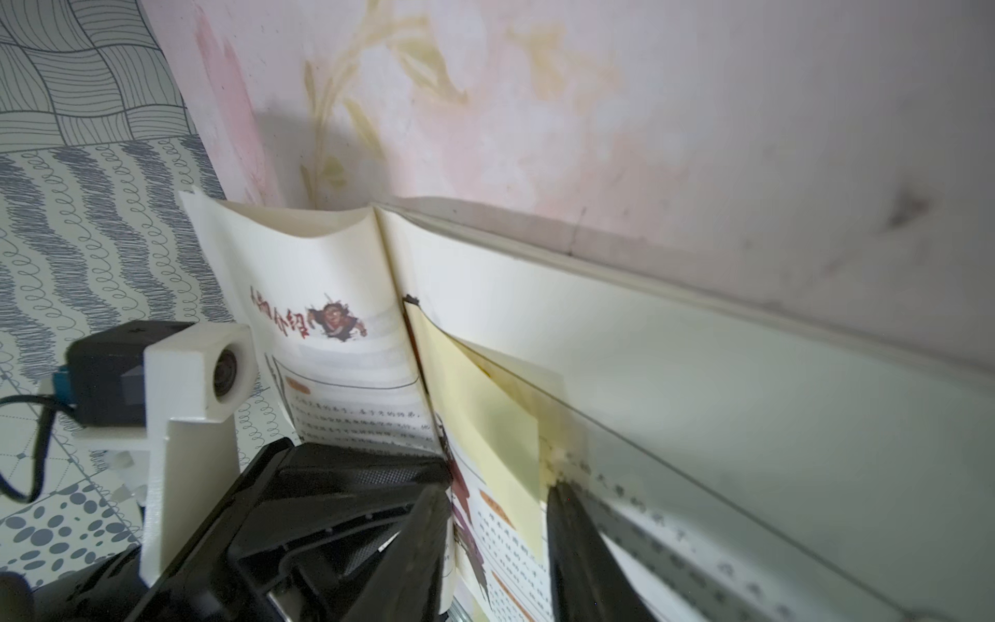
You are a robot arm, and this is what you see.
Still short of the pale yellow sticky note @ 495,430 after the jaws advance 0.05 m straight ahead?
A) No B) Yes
A
